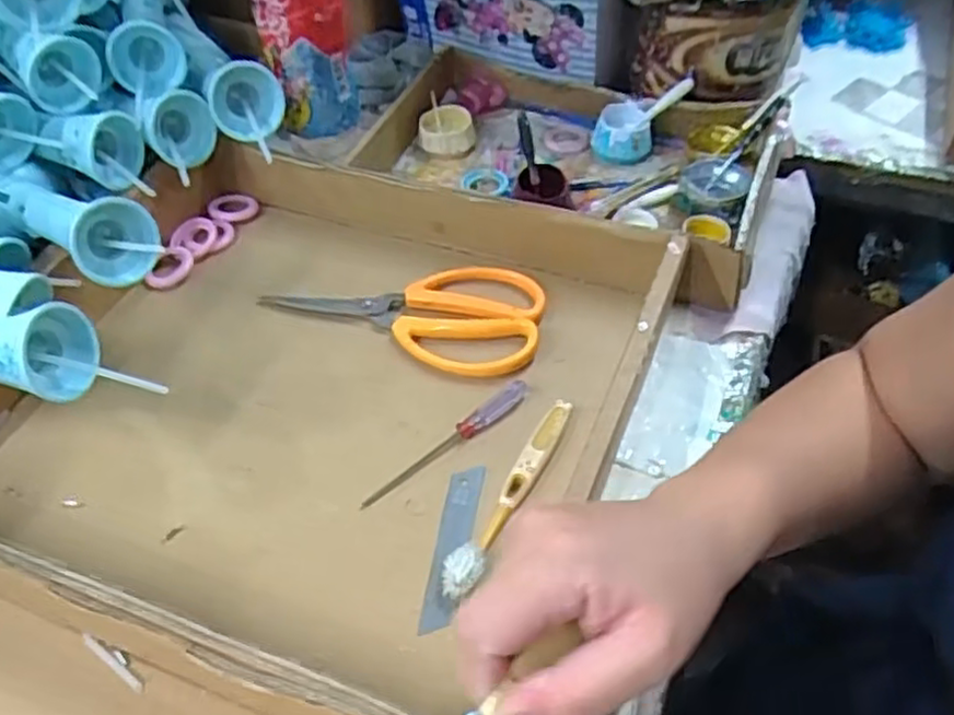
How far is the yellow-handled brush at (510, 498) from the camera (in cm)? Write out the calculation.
Opposite edges: (571, 405), (444, 597)
Physical size parallel to the image plane ~ 12.6 cm
Size in pixels = sqrt((571 - 444)**2 + (597 - 405)**2) = 230 px
Focal length ~ 760 px
Distance = focal length * physical size / size in pixels = 760 * 12.6 / 230 = 41.6 cm
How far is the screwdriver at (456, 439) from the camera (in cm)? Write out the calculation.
Opposite edges: (362, 510), (524, 382)
Physical size parallel to the image plane ~ 12.0 cm
Size in pixels = sqrt((524 - 362)**2 + (510 - 382)**2) = 206 px
Distance = focal length * physical size / size in pixels = 760 * 12.0 / 206 = 44.3 cm
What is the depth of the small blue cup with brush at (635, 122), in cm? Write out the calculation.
Opposite edges: (686, 76), (626, 164)
Physical size parallel to the image plane ~ 8.5 cm
Size in pixels = sqrt((686 - 626)**2 + (164 - 76)**2) = 107 px
Distance = focal length * physical size / size in pixels = 760 * 8.5 / 107 = 60.4 cm
